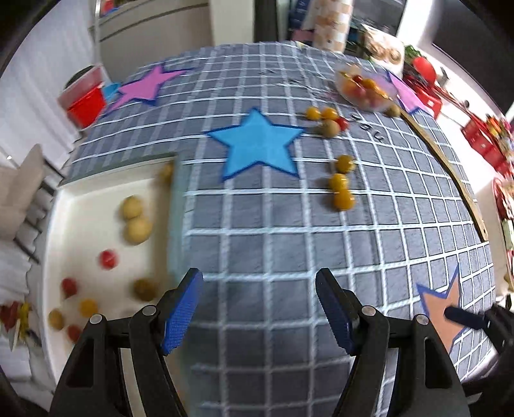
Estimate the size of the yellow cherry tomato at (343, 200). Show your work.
Real span ~ 2.1 cm
Edge pixels: (337, 191), (349, 209)
Span in the image = sqrt((349 - 337)**2 + (209 - 191)**2) = 22 px
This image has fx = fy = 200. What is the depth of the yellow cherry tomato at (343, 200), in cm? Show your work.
Depth = focal length * real span / span in the image = 200 * 2.1 / 22 = 19.1 cm
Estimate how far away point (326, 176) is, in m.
0.211
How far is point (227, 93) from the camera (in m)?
0.276
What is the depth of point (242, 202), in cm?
19.8
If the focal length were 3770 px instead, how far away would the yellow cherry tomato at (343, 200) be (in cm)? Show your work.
Depth = focal length * real span / span in the image = 3770 * 2.1 / 22 = 359.9 cm
